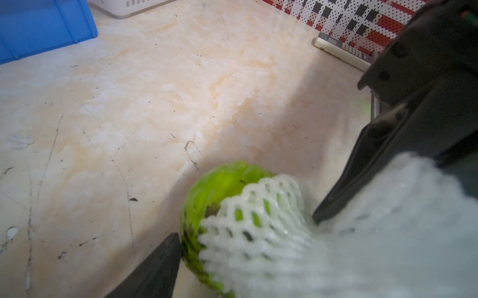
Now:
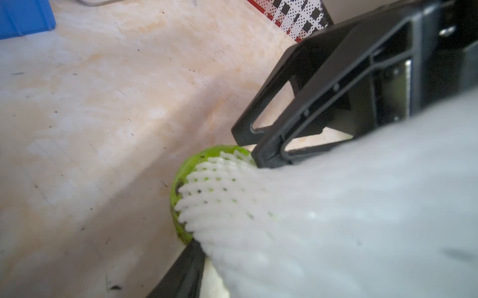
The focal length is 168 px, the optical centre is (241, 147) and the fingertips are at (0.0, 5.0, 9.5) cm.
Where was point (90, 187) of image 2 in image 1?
[118, 135]
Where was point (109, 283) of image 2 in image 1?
[129, 196]
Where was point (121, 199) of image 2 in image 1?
[140, 143]
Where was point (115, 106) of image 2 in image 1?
[137, 83]
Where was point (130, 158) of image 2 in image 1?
[147, 117]
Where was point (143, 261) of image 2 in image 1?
[154, 185]
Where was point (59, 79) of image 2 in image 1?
[99, 67]
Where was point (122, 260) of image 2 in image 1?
[139, 183]
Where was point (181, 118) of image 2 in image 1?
[188, 90]
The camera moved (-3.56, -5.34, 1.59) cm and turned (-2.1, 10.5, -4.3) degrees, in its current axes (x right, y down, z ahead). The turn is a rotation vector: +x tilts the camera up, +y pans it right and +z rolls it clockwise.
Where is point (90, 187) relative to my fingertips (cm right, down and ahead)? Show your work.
In image 1: (118, 135)
Lens distortion: small
With the camera's turn undone = (118, 135) rotated by (2.1, -10.5, 4.3) degrees = (64, 114)
Disparity in y = 114 − 187 = -73 px
Pixels from centre = 114 − 147 = -33 px
Depth = (focal length × move down − pixels from centre × move ahead) ÷ disparity = (168 × (-5.34) − (-33) × 1.59) ÷ (-73) = (-897.12 − (-52.47)) ÷ (-73) = -844.65 ÷ (-73) = 11.6 cm
Right of the camera ≈ -10.5 cm
Down from the camera ≈ 2.6 cm
Offset = (right, down, depth) − fingertips = (-10.5, 2.6, 11.6) − (0.0, 5.0, 9.5) = (-10.5, -2.4, 2.1) cm
Between the fingers? no
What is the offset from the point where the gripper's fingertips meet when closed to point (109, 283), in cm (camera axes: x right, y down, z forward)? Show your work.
In image 1: (129, 196)
Lens distortion: small
With the camera's turn undone = (129, 196) rotated by (2.1, -10.5, 4.3) degrees = (75, 186)
Disparity in y = 186 − 283 = -97 px
Pixels from centre = 186 − 147 = 39 px
Depth = (focal length × move down − pixels from centre × move ahead) ÷ disparity = (168 × (-5.34) − 39 × 1.59) ÷ (-97) = (-897.12 − 62.01) ÷ (-97) = -959.13 ÷ (-97) = 9.9 cm
Right of the camera ≈ -7.8 cm
Down from the camera ≈ 7.6 cm
Offset = (right, down, depth) − fingertips = (-7.8, 7.6, 9.9) − (0.0, 5.0, 9.5) = (-7.8, 2.6, 0.4) cm
Between the fingers? no
